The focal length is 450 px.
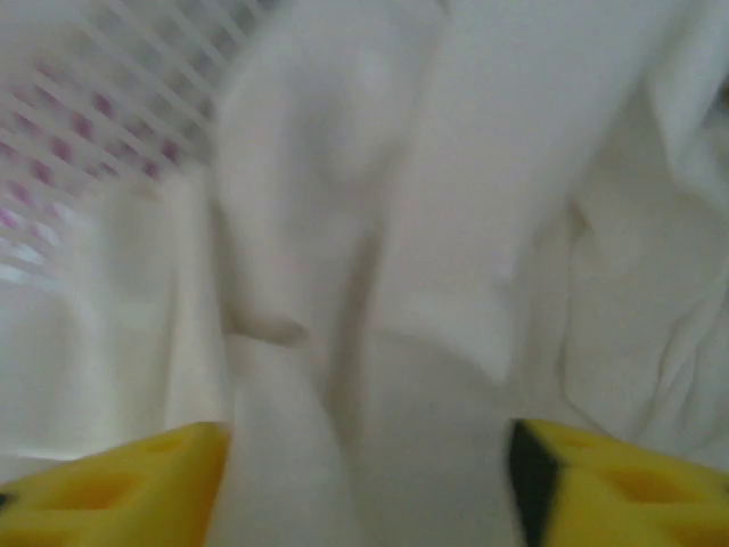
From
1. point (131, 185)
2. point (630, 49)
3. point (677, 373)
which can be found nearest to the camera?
point (630, 49)

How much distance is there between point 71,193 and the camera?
6.16 inches

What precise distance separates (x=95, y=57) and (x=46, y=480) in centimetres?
11.7

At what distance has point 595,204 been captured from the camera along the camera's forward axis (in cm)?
15.7

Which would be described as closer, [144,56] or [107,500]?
[107,500]

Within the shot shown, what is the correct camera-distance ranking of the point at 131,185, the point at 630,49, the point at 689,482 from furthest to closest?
the point at 131,185, the point at 630,49, the point at 689,482

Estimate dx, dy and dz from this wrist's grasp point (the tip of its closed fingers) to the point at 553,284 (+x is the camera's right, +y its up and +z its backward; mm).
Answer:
(67, 32, -65)

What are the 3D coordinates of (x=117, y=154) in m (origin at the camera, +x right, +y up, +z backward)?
(-0.085, 0.043, -0.157)

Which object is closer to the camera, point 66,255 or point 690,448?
point 690,448

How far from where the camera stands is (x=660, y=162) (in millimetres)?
145

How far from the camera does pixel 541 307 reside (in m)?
0.159

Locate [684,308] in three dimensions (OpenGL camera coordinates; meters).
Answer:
(0.107, -0.011, -0.146)

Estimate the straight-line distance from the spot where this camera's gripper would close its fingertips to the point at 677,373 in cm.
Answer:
11.7

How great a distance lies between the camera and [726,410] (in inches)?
5.55

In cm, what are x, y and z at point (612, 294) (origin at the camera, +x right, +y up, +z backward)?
(8.8, -0.7, -15.5)

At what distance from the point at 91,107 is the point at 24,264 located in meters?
0.067

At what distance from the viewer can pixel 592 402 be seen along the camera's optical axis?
5.98 inches

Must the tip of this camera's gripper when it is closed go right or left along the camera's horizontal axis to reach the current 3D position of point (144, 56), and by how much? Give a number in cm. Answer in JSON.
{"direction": "left", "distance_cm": 6.8}

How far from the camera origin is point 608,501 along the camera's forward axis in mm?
61

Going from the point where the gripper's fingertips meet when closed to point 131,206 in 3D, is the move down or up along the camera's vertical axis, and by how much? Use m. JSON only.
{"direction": "up", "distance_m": 0.061}

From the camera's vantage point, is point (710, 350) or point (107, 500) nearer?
point (107, 500)

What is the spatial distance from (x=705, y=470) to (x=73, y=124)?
178 millimetres

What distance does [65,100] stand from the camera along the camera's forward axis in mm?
133

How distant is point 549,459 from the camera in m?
0.072

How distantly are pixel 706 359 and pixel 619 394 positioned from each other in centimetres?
2.9

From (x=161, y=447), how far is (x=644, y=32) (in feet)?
0.519
